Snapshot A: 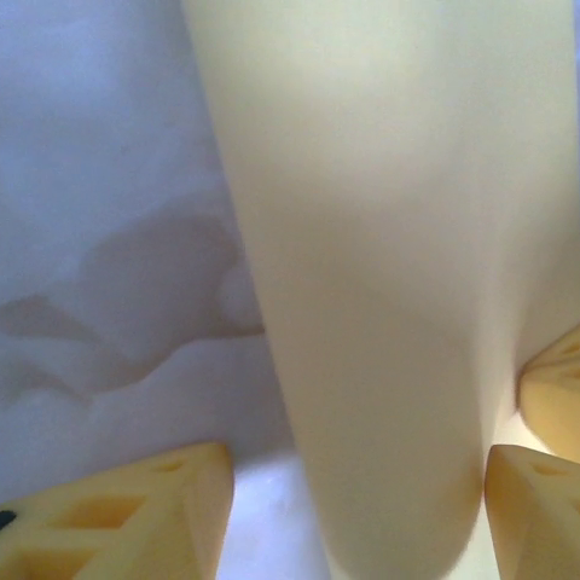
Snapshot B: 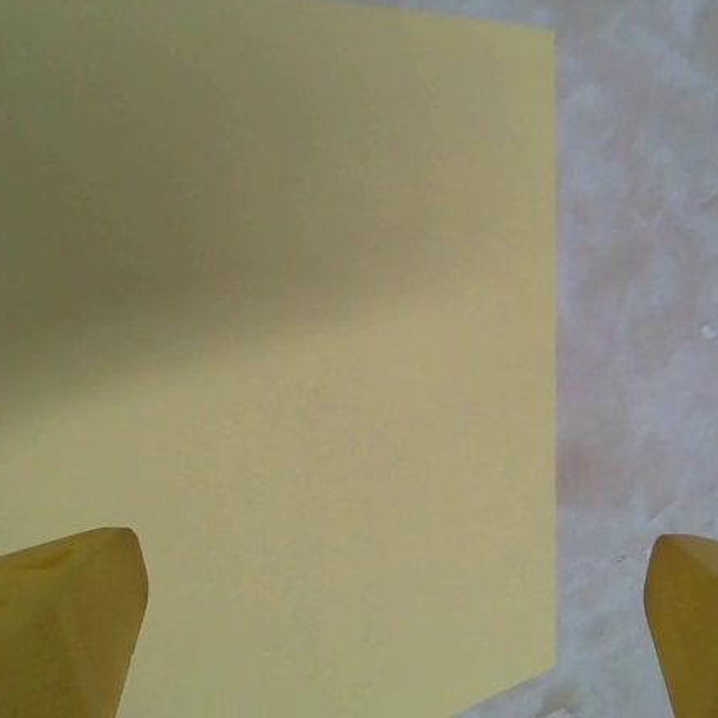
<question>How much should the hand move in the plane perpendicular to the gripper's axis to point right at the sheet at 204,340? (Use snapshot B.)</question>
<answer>4.2 cm left and 0.7 cm up</answer>
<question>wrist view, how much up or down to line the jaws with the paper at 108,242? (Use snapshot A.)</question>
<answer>4.6 cm up</answer>
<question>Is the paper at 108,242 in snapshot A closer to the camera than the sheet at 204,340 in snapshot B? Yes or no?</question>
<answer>Yes</answer>
